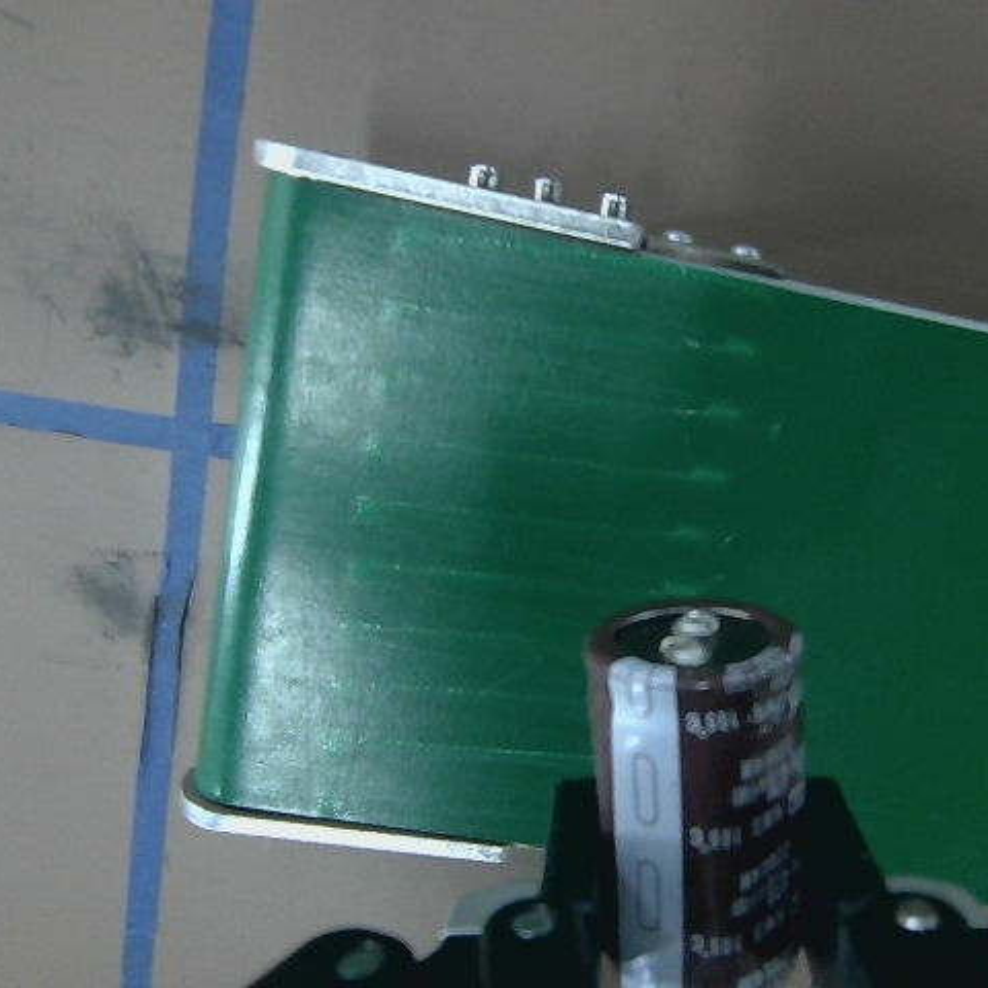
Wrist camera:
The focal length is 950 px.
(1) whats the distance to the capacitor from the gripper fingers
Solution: It measures 3.7 centimeters.
